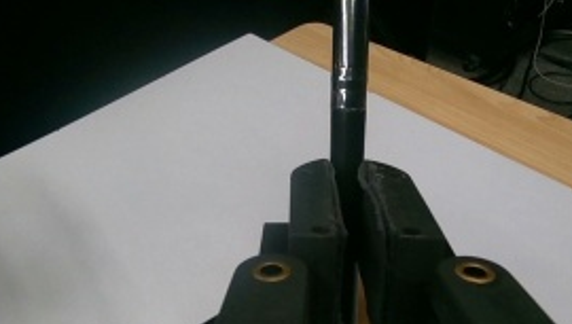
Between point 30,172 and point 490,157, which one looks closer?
point 490,157

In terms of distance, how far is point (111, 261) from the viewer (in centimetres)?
33.7

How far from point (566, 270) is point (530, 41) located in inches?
64.05

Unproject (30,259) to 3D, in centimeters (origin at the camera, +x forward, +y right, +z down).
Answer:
(35.1, -19.2, 7.4)

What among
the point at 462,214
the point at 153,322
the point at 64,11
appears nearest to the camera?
the point at 153,322

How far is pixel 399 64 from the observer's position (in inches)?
20.13

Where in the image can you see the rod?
[350, 34]

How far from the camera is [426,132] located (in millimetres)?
387

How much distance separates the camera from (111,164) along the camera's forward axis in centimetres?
42.5

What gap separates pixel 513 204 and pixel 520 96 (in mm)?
1370

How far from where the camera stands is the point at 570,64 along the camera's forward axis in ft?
5.253

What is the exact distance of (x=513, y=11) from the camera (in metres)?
1.555

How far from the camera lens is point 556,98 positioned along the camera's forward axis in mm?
1482

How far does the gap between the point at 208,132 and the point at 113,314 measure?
0.190 meters

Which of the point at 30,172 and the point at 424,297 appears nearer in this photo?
the point at 424,297

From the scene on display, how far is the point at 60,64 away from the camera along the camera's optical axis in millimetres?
628

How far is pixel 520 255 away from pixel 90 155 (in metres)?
0.372

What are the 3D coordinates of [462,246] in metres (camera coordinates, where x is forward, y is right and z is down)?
(0.295, 0.116, 0.056)
